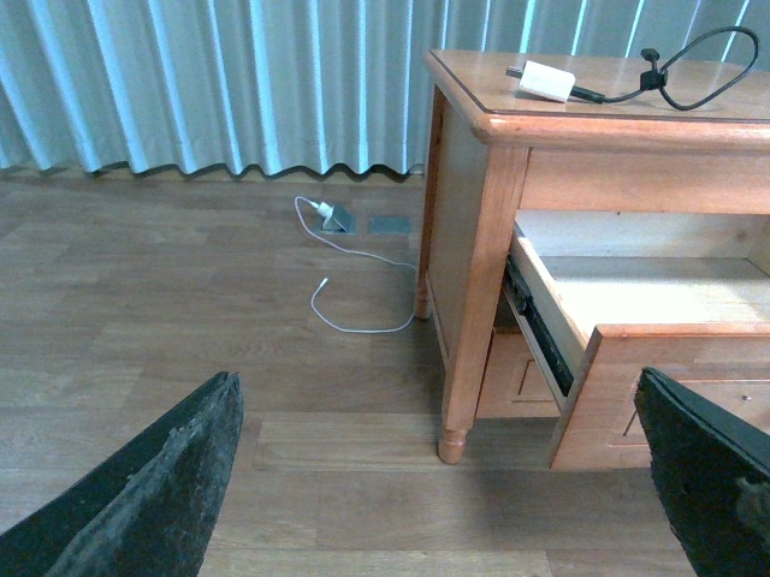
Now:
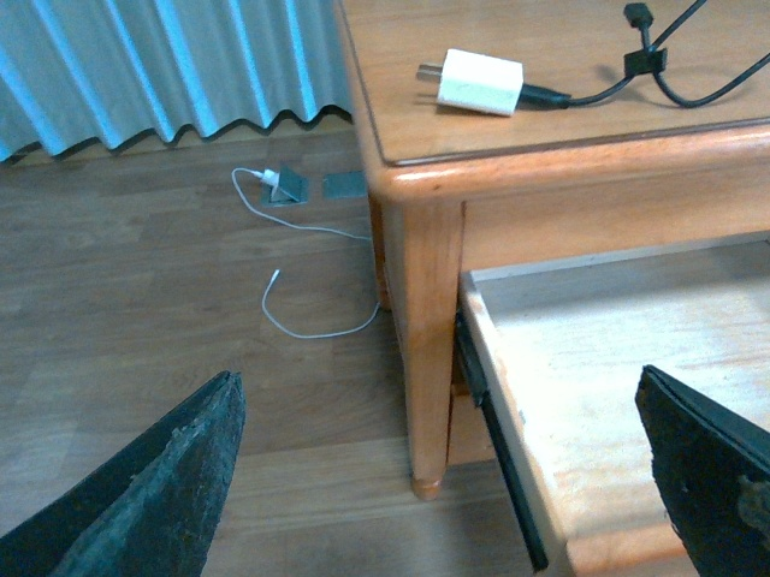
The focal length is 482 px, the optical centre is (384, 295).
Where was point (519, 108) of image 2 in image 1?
[569, 100]
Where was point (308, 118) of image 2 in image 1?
[360, 171]
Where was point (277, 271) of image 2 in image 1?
[325, 279]
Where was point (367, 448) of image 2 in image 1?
[397, 420]
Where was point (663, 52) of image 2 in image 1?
[665, 74]
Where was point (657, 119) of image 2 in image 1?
[662, 113]
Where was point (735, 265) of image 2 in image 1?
[719, 268]
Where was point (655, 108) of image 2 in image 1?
[659, 109]
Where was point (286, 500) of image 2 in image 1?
[324, 450]
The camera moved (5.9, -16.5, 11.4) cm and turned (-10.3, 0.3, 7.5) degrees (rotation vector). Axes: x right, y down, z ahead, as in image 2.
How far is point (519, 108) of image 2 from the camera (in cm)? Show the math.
Match in image 1: (569, 100)
Lens distortion: small
Corrected for the turn = (569, 100) rotated by (10.3, -0.3, -7.5) degrees = (549, -35)
Disparity in y = -35 - 108 = -143 px
Pixels from centre = -35 - 295 = -330 px
Depth = (focal length * move down - pixels from centre * move ahead) / disparity = (482 * (-16.5) - (-330) * 11.4) / (-143) = (-7953 - (-3762)) / (-143) = -4191 / (-143) = 29.3 cm
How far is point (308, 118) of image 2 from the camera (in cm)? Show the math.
Match in image 1: (360, 171)
Lens distortion: small
Corrected for the turn = (360, 171) rotated by (10.3, -0.3, -7.5) degrees = (333, 78)
Disparity in y = 78 - 118 = -40 px
Pixels from centre = 78 - 295 = -217 px
Depth = (focal length * move down - pixels from centre * move ahead) / disparity = (482 * (-16.5) - (-217) * 11.4) / (-40) = (-7953 - (-2473.8)) / (-40) = -5479.2 / (-40) = 137.0 cm
